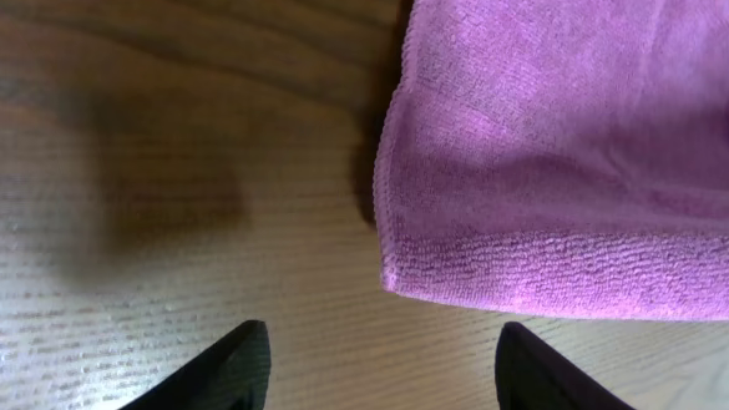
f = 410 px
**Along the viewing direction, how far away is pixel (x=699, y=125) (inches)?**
9.3 in

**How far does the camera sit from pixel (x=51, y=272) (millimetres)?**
103 mm

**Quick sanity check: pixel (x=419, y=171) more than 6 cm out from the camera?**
yes

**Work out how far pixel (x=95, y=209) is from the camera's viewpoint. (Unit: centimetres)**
10.5 cm

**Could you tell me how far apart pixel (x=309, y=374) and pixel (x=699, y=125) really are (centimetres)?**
26.5 cm

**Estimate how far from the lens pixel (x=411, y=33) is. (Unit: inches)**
5.3 in

